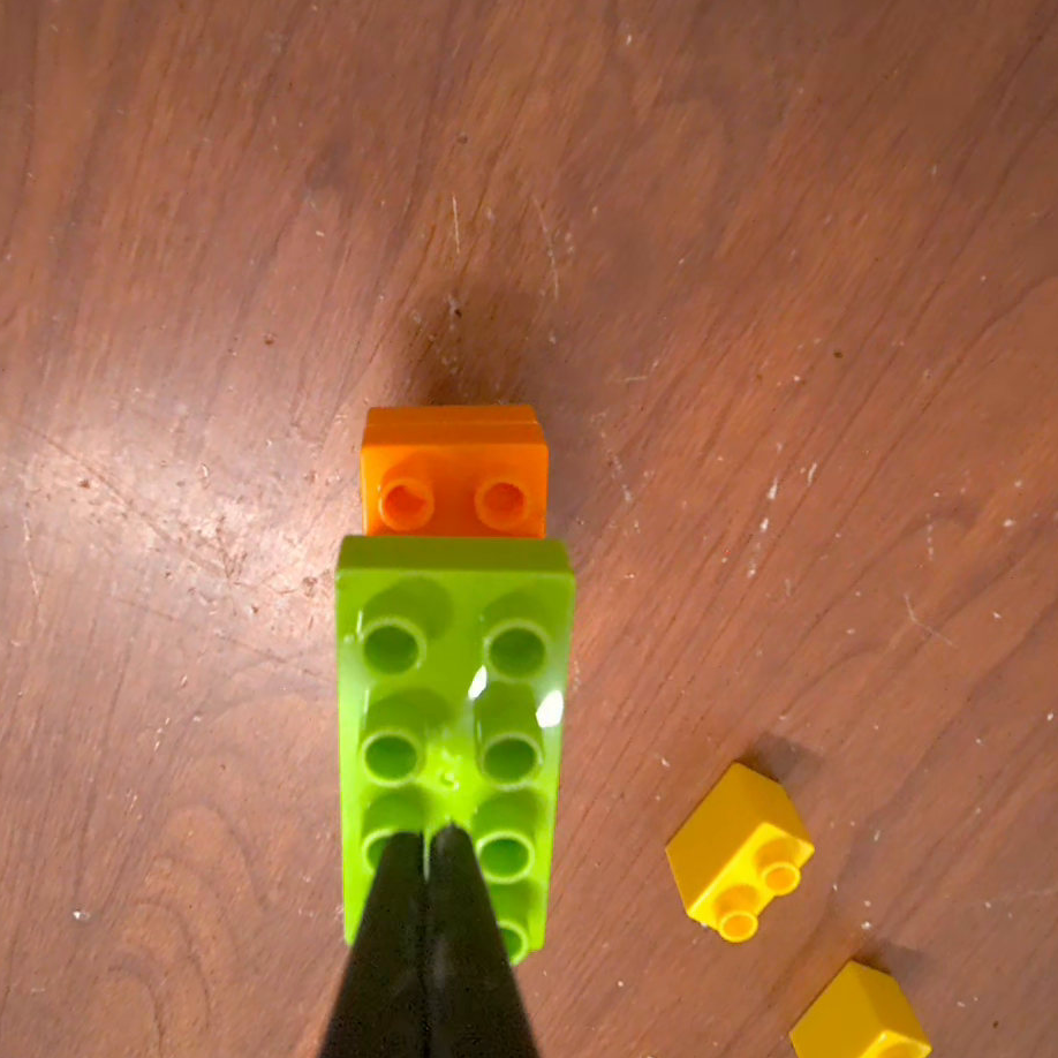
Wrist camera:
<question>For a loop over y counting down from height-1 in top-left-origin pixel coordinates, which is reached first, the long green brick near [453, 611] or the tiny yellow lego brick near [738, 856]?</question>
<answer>the tiny yellow lego brick</answer>
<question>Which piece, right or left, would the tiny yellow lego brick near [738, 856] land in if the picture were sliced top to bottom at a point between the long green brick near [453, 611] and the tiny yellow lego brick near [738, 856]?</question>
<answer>right</answer>
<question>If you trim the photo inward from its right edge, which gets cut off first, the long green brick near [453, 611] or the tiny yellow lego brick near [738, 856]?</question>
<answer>the tiny yellow lego brick</answer>
